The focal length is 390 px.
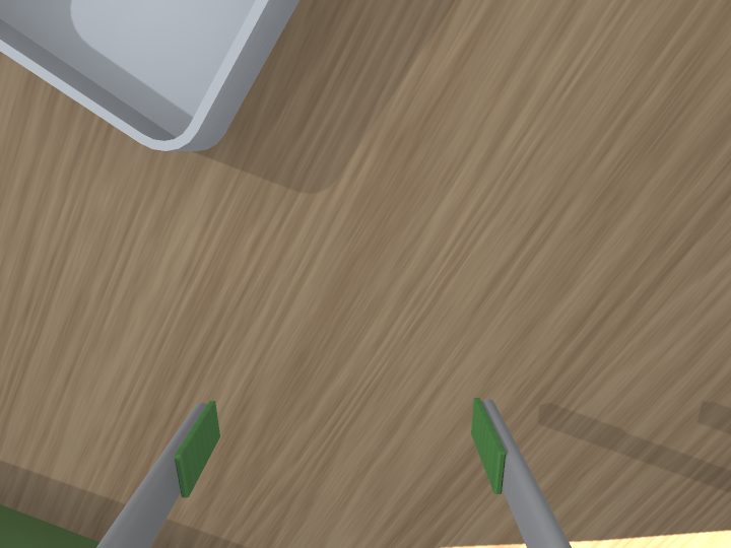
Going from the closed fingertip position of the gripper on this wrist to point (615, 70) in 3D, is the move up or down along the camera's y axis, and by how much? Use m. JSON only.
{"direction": "up", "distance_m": 0.120}

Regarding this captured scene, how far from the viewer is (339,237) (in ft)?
0.557

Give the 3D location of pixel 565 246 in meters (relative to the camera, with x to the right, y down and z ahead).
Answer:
(0.089, -0.012, 0.172)

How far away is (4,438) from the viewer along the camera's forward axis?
0.660 feet

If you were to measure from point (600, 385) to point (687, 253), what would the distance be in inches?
2.89

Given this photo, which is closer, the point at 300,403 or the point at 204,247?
the point at 204,247

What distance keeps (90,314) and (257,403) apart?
89mm

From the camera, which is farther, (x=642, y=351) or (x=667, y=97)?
(x=642, y=351)

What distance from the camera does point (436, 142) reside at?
15.8cm

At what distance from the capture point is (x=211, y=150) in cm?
15.8

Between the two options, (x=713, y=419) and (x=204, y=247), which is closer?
(x=204, y=247)

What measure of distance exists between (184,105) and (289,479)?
7.49 inches

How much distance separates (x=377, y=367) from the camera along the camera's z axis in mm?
190

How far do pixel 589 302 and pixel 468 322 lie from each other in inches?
2.23

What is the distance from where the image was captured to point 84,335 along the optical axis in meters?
0.183

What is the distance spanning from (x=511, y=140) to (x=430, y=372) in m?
0.112

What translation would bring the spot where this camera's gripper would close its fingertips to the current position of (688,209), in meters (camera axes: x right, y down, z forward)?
(0.146, -0.068, 0.058)

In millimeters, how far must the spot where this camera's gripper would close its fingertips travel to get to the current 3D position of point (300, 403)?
95

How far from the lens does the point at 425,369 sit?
19.0 cm

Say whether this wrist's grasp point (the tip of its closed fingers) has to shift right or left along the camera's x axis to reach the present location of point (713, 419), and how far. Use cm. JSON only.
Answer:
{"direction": "right", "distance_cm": 18.6}

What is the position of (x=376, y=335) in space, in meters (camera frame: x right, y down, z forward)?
(0.005, 0.029, 0.184)

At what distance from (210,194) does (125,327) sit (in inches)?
3.08

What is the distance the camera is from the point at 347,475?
0.688 feet

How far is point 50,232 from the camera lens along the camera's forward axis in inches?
6.63

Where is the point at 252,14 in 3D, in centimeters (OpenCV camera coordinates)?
(-3.5, -8.1, 12.1)
